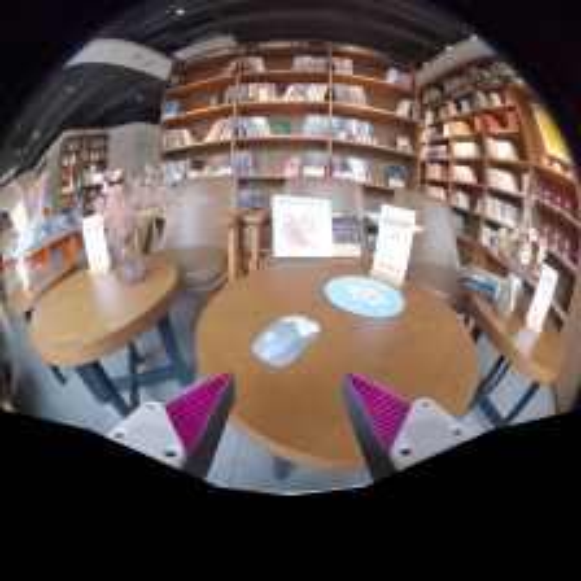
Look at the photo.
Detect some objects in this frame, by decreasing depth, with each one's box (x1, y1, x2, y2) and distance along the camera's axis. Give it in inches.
- book: [283, 156, 301, 176], 77.7 in
- book: [272, 122, 290, 135], 70.0 in
- brown leather chair: [153, 176, 249, 293], 46.6 in
- brown leather chair: [394, 189, 469, 314], 45.1 in
- book: [332, 215, 361, 257], 43.2 in
- white framed picture: [272, 195, 335, 257], 40.2 in
- white sign stand: [371, 205, 415, 285], 22.4 in
- blue round mouse pad: [324, 275, 405, 319], 20.8 in
- glass vase: [112, 231, 145, 285], 20.2 in
- gray computer mouse: [252, 316, 322, 366], 13.4 in
- round wooden side table: [197, 262, 480, 475], 10.0 in

